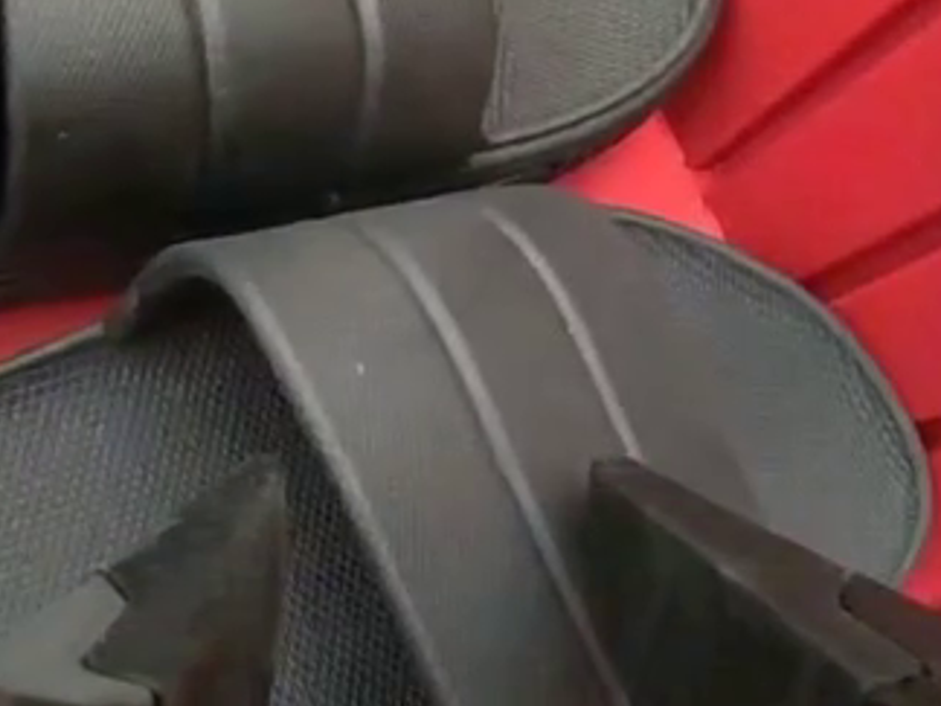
- gripper tip distance to the black slide near (x=451, y=344): 1.7 centimeters
